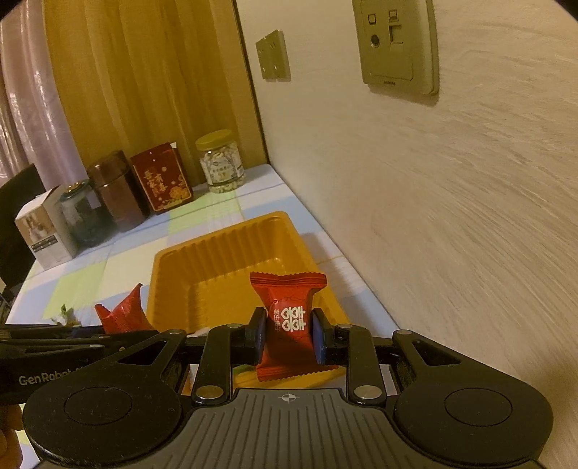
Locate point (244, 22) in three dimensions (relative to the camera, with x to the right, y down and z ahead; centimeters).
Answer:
(-10.0, -54.3, 46.9)

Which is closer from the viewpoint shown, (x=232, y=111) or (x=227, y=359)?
(x=227, y=359)

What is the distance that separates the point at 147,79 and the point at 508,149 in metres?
0.717

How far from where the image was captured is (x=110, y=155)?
1.767 feet

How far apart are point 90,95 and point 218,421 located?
0.771 m

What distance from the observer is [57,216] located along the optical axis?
0.519 metres

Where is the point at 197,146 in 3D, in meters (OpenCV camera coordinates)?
(-0.212, -0.248, 0.590)

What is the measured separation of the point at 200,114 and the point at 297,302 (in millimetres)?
645

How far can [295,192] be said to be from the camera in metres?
0.579

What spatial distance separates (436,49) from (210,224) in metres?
0.505

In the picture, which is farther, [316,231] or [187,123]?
[187,123]

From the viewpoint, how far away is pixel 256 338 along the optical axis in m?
0.096

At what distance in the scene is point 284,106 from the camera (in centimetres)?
44.3

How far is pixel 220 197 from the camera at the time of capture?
629 millimetres

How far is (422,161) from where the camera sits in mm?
174

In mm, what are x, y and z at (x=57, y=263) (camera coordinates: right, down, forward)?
(-636, 39, 555)

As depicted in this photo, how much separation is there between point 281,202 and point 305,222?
0.094 m

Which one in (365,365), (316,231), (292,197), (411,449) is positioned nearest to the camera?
(411,449)

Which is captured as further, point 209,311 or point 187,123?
point 187,123

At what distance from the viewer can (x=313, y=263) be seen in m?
0.309

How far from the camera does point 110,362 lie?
6.0 cm

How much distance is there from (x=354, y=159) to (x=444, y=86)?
6.11 inches

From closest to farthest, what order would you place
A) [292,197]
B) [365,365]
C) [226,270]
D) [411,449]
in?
[411,449] → [365,365] → [226,270] → [292,197]
